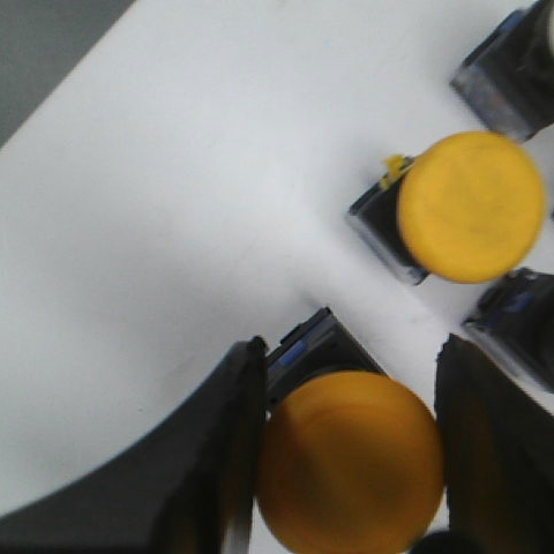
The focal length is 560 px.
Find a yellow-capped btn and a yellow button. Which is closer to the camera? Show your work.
Yellow-capped btn: pixel (351, 481), depth ≈ 10.6 cm
Yellow button: pixel (471, 199), depth ≈ 14.2 cm
Compare the depths: 10.6 < 14.2
Closer: yellow-capped btn
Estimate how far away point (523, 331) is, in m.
0.188
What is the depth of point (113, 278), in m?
0.197
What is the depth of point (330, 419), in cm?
10.7
